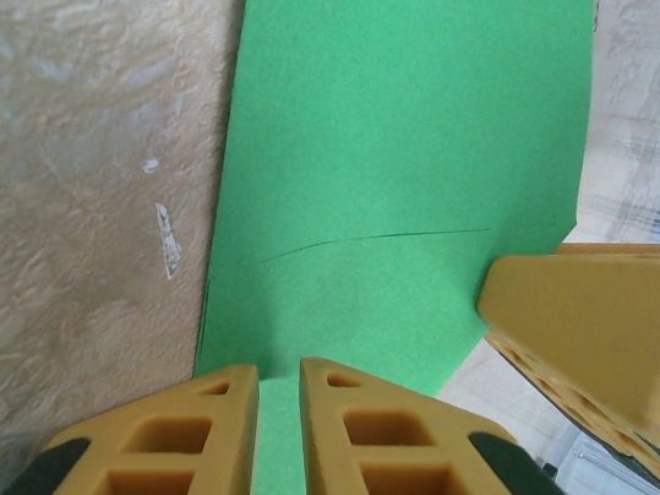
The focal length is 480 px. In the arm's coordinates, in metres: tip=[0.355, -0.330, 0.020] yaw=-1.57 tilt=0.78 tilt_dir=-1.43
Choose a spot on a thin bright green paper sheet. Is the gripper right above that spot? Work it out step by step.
Thin bright green paper sheet: at (409, 125)
Spot straight below the gripper: (266, 374)
Gap right in the image ~ 0.040 m
Gap up in the image ~ 0.045 m
Image right, in the arm's axes = (cos(yaw), sin(yaw)) = (cos(-1.57), sin(-1.57)) = (0.001, -1.000)
Image up, in the arm's axes = (-sin(yaw), cos(yaw)) = (1.000, 0.001)
Move = gap right * image right + gap up * image up = 0.040 * (0.001, -1.000) + 0.045 * (1.000, 0.001) = (0.045, -0.040) m
Target = tip + move = (0.355, -0.330) + (0.045, -0.040) = (0.400, -0.370) m
Distance to move = sqrt(0.045**2 + (-0.040)**2) = 0.060 m
Lined up (within 0.02 m)? 0.060 >= 0.02, so no
